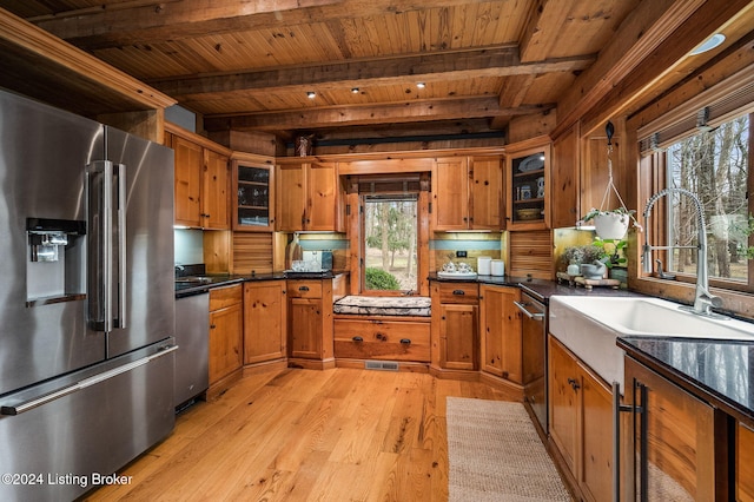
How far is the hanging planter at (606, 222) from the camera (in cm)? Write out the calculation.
Opposite edges: (581, 220), (632, 218)
Real size ≈ 28.2 cm
Size in pixels = √((632 − 581)² + (220 − 218)²) = 51 px
Focal length ≈ 340 px
Depth = focal length × real size / size in pixels = 340 × 28.2 / 51 = 188.0 cm
